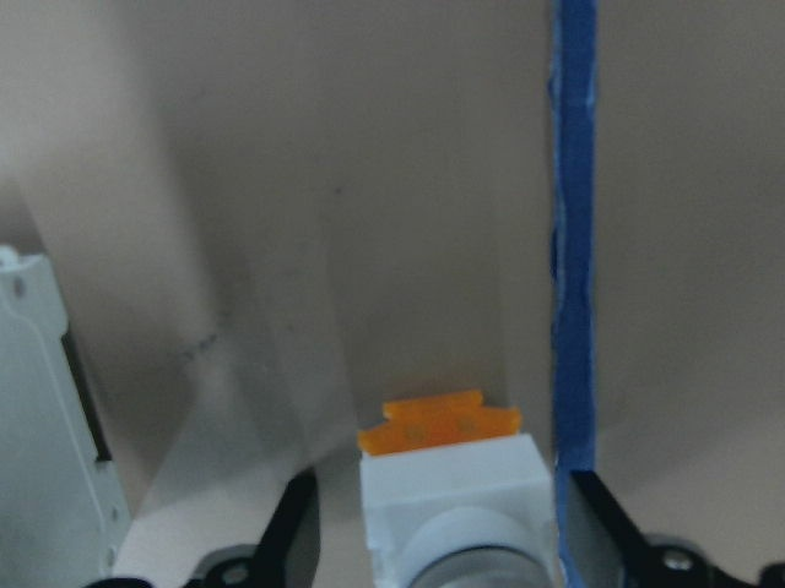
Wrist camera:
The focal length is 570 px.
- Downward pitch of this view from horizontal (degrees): 67
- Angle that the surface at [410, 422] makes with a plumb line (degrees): 1
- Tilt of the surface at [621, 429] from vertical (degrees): 90
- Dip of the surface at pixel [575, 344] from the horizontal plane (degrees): 0
